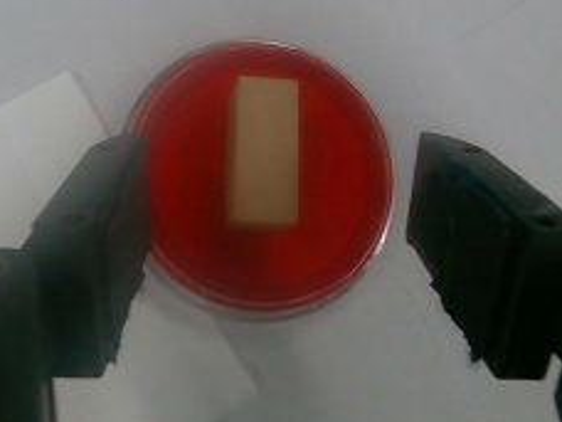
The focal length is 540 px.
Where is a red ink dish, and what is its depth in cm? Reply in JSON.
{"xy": [260, 270], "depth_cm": 14.4}
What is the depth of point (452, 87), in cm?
18.1
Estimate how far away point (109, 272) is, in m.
0.080
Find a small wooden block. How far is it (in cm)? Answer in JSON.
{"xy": [267, 107], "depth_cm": 13.0}
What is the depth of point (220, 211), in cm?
14.7
